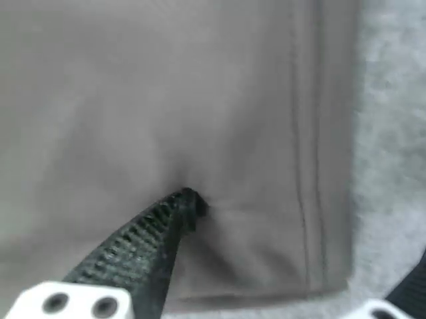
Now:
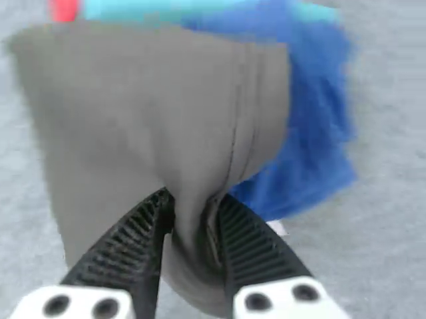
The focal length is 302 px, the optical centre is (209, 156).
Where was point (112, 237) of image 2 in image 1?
on the gripper
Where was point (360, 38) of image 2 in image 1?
out of view
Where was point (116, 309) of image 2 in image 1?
on the gripper
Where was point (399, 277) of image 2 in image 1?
out of view
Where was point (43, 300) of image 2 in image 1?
on the gripper
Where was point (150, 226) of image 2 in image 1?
on the gripper
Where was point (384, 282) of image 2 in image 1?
out of view
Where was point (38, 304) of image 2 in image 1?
on the gripper
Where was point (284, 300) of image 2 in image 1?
moved
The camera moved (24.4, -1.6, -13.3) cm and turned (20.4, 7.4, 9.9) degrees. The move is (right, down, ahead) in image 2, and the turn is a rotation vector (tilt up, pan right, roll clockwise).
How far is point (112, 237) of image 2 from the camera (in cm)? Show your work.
In image 1: it moves with the camera, so can't triangulate
Estimated depth ≈ 9.7 cm
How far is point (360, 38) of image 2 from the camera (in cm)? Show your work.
In image 1: out of view, so can't triangulate
Estimated depth ≈ 25.5 cm
